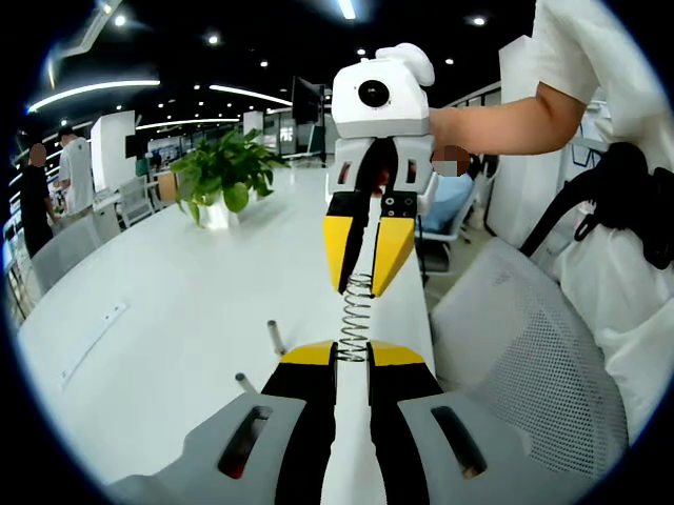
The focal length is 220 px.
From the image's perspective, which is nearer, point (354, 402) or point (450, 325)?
point (354, 402)

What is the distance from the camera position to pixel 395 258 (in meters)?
0.122

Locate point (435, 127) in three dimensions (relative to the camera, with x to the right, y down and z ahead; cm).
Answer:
(9.6, -12.9, 20.3)

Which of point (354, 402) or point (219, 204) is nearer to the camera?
point (354, 402)

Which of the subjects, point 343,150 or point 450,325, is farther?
point 450,325

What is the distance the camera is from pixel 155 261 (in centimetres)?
43.5

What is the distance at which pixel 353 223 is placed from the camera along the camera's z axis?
141 mm

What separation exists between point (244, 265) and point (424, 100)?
443mm

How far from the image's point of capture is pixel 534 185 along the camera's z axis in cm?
163.2

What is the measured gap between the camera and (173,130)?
159.19 inches

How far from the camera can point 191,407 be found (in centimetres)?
16.2

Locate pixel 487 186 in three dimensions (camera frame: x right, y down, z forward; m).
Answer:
(1.969, -0.844, 2.610)

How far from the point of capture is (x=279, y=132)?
17.292ft

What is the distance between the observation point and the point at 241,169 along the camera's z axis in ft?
1.753

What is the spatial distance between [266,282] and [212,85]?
5.738 meters

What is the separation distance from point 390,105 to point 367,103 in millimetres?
17

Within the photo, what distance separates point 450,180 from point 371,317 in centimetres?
92.5

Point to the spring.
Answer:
[357, 311]
